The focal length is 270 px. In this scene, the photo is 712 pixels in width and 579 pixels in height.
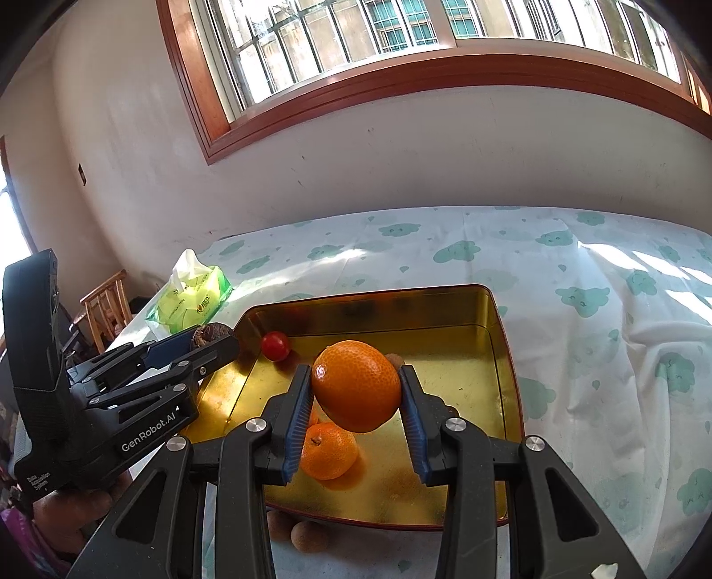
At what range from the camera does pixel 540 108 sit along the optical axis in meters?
0.33

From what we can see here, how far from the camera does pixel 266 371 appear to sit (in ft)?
0.87

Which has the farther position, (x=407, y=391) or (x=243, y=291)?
(x=243, y=291)

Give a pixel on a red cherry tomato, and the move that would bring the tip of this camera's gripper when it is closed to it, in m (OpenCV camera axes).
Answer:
[275,345], offset (-0.079, 0.005, 0.129)

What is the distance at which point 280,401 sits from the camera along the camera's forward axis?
92mm

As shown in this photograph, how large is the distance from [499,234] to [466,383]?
0.820ft

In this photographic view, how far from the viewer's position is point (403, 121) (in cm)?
46.8

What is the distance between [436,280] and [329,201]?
0.47m

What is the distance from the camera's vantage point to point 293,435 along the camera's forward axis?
0.08 m

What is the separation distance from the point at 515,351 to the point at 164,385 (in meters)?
0.25

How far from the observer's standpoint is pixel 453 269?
312mm

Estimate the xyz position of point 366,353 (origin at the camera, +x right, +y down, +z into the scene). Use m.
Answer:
(0.005, 0.020, 0.110)

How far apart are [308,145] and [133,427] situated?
2.205ft

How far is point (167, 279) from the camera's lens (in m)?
1.47

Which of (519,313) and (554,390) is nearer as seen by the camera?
(554,390)

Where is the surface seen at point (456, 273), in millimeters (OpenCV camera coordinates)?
(120, -35, 304)

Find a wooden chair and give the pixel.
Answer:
[107,303]

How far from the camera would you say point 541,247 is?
0.970 ft

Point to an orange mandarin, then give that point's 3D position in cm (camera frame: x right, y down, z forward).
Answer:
(356,385), at (0.1, 3.1, 10.1)

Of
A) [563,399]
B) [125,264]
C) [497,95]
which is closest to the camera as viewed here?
[563,399]
